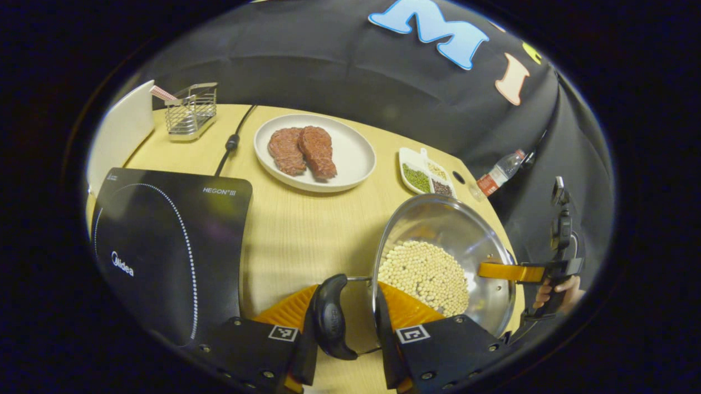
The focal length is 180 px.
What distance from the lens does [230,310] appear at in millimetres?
82

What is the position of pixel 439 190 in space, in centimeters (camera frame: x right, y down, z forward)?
(20.0, -1.9, 36.4)

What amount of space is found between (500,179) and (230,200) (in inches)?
24.19

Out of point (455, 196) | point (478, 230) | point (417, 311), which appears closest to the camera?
point (417, 311)

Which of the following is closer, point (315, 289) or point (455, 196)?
point (315, 289)

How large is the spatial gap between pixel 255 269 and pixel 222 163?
0.163 m

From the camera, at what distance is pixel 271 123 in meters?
0.289

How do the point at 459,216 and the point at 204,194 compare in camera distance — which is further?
the point at 459,216

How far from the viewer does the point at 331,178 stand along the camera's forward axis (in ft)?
0.890

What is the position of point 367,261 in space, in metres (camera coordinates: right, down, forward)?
(0.021, 0.092, 0.209)

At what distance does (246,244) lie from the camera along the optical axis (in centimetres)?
16.7

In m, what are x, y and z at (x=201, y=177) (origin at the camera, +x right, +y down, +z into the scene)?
(-0.161, -0.026, 0.141)

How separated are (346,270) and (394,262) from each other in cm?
6.0

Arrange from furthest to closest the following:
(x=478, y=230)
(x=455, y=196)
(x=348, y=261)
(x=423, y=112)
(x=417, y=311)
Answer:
1. (x=423, y=112)
2. (x=455, y=196)
3. (x=478, y=230)
4. (x=348, y=261)
5. (x=417, y=311)

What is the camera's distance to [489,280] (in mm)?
203

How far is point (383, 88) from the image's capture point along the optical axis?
16.21 inches

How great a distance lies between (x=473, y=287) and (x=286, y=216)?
32.3 centimetres

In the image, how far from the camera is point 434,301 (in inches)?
6.97

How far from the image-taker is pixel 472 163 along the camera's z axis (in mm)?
693

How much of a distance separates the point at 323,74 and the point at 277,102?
0.506 feet

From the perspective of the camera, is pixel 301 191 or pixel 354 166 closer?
pixel 301 191

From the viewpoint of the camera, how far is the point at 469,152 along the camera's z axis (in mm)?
642

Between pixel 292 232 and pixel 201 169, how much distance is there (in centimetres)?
18.8
